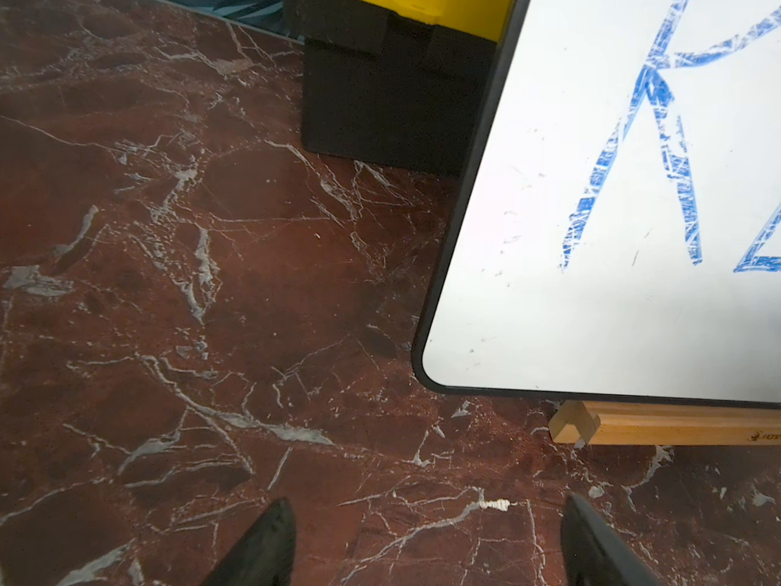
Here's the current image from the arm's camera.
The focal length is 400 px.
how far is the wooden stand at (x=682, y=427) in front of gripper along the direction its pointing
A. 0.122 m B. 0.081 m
A
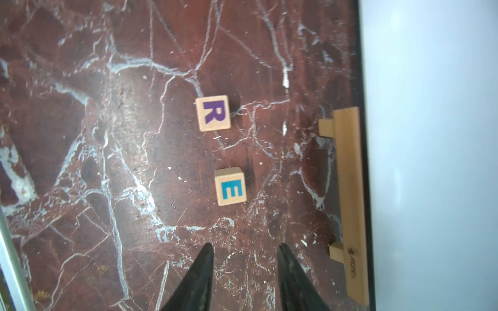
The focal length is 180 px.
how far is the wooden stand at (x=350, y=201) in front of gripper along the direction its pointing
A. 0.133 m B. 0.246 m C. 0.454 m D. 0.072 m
D
